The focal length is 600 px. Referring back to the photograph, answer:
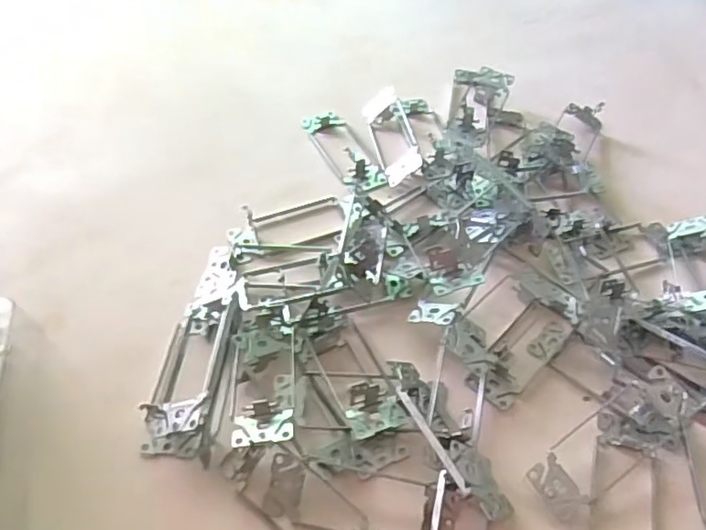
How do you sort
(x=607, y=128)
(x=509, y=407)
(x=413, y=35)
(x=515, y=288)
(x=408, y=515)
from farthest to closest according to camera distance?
(x=413, y=35) → (x=607, y=128) → (x=515, y=288) → (x=509, y=407) → (x=408, y=515)

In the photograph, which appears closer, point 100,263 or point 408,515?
point 408,515

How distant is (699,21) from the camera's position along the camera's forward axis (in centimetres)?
63.7

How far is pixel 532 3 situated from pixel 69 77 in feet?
1.588

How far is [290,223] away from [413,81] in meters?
0.207

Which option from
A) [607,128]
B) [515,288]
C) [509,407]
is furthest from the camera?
[607,128]

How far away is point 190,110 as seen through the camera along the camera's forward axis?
1.850ft

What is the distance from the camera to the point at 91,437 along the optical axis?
0.371m

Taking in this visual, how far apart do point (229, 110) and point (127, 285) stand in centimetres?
20.0

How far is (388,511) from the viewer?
0.337 m

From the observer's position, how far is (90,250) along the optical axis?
46.3 cm

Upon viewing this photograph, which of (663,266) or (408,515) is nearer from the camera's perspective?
(408,515)

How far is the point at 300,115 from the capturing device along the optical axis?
1.796 feet

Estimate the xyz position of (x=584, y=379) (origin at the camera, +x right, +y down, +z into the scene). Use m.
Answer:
(0.150, 0.074, 0.380)

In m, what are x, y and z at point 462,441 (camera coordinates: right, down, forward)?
(0.061, 0.098, 0.332)

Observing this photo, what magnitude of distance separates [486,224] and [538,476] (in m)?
0.186

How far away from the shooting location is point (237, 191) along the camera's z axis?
50.1cm

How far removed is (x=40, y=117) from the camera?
21.90 inches

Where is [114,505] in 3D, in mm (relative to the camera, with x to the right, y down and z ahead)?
(-132, 134, 347)

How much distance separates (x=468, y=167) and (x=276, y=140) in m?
0.172

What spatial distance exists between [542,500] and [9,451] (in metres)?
0.307

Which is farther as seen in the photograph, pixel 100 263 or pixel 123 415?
pixel 100 263

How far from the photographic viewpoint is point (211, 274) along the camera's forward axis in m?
0.437
